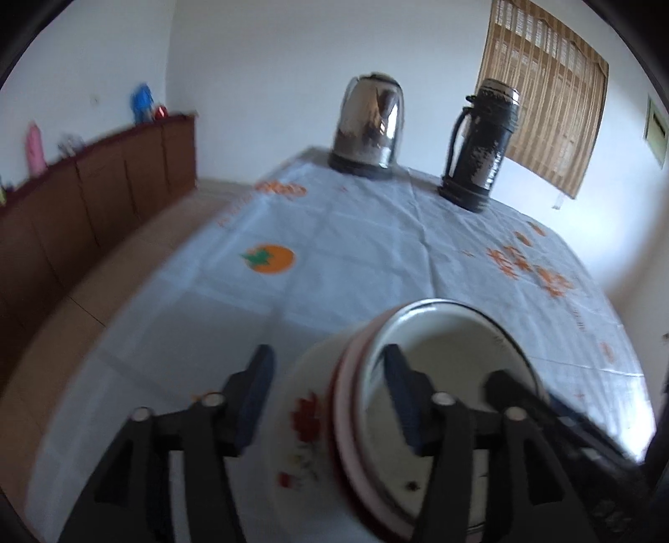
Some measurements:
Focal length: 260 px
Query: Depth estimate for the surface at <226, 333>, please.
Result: 195 millimetres
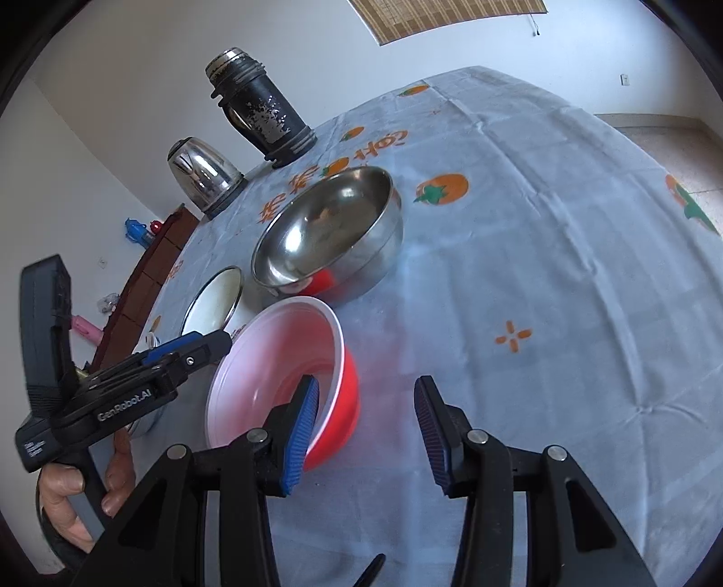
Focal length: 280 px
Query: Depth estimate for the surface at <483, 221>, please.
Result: 198 millimetres
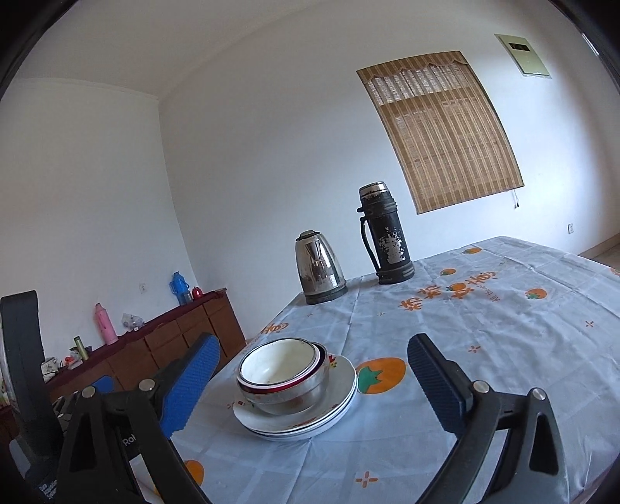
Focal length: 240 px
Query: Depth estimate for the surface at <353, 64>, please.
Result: 1681 millimetres
